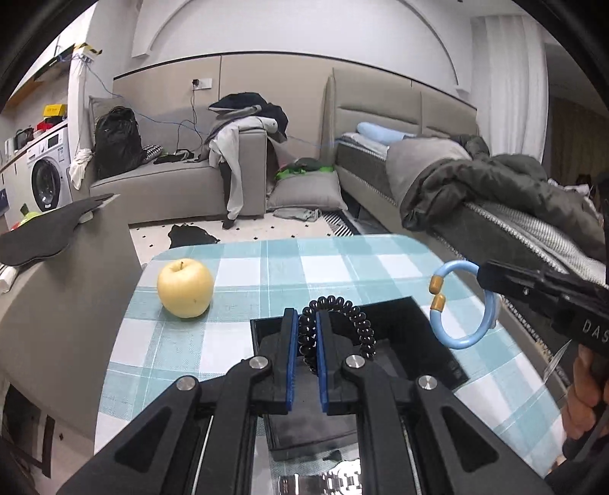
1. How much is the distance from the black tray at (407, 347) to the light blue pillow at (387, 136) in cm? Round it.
150
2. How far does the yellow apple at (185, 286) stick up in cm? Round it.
7
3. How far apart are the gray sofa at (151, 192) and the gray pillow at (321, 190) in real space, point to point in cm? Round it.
101
